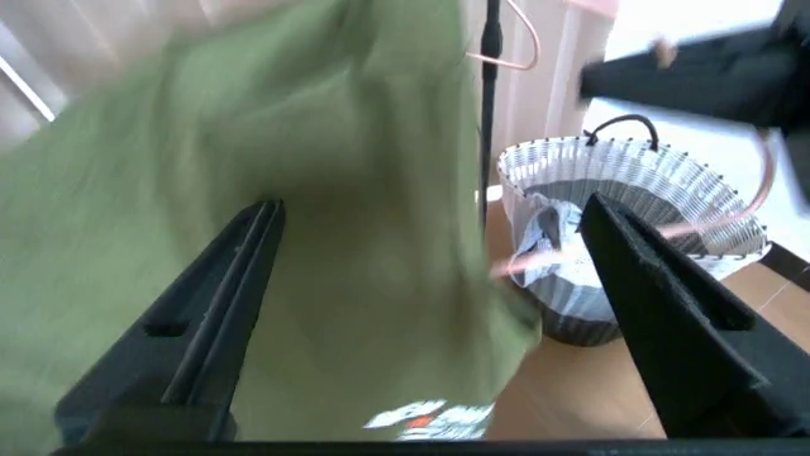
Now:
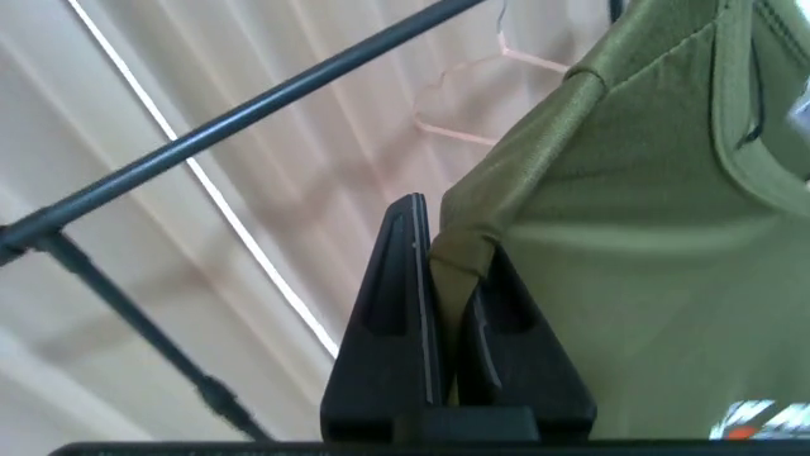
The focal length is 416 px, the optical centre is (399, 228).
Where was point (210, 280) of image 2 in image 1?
out of view
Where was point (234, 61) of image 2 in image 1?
out of view
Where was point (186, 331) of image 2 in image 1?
out of view
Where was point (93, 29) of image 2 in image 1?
out of view
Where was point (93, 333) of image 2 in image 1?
out of view
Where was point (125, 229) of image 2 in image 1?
out of view
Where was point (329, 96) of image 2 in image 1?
out of view
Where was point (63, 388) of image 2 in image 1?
out of view
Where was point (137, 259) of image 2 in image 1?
out of view
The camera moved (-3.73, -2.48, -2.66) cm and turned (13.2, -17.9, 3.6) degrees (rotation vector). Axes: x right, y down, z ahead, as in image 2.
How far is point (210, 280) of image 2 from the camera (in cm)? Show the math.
Same point in image 1: out of view, so can't triangulate
Estimated depth: about 80.0 cm
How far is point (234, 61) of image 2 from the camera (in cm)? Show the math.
Same point in image 1: out of view, so can't triangulate
Estimated depth: about 66.2 cm
